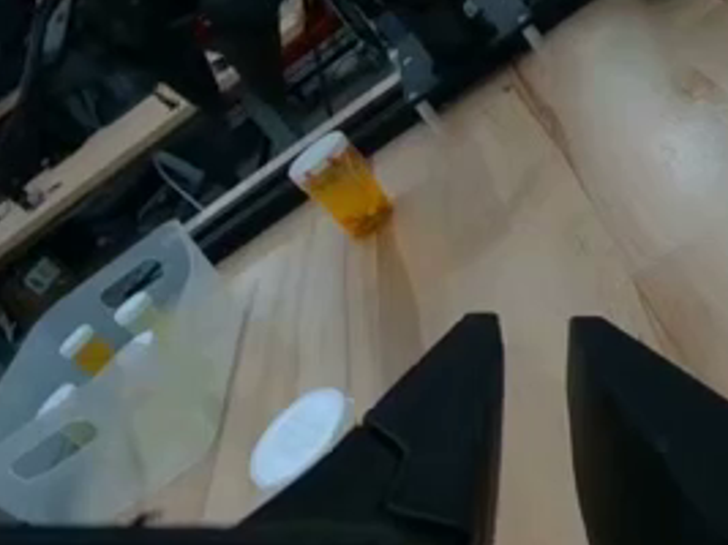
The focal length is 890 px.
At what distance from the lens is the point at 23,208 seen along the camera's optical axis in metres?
2.81

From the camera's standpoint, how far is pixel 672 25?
56.0 centimetres

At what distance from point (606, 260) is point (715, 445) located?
35.0 centimetres

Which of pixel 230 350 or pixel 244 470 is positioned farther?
pixel 230 350

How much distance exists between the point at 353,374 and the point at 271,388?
0.249 feet

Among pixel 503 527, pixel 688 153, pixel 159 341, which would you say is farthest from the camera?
pixel 159 341

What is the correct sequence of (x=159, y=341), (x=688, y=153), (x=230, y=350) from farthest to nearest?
(x=230, y=350), (x=159, y=341), (x=688, y=153)

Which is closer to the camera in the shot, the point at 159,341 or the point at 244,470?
the point at 244,470

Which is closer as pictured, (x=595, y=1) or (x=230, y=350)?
(x=230, y=350)

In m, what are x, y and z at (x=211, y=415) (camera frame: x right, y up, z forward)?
(-0.091, -0.087, 0.563)

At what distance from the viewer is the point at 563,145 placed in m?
0.53

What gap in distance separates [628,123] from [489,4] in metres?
0.30

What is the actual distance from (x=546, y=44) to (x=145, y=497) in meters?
0.44

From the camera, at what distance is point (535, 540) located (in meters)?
0.31

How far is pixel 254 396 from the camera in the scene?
555 mm

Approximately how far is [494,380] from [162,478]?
501 millimetres

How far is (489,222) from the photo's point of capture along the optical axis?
520 mm

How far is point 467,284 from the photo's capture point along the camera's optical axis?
48.3 centimetres

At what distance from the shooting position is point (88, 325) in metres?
0.67

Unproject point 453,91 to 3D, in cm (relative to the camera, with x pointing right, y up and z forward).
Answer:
(7.7, 15.3, 73.1)

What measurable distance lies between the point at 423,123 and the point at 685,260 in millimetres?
394

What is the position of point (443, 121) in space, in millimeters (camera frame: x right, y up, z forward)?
(65, 123, 709)

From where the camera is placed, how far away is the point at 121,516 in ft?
1.84
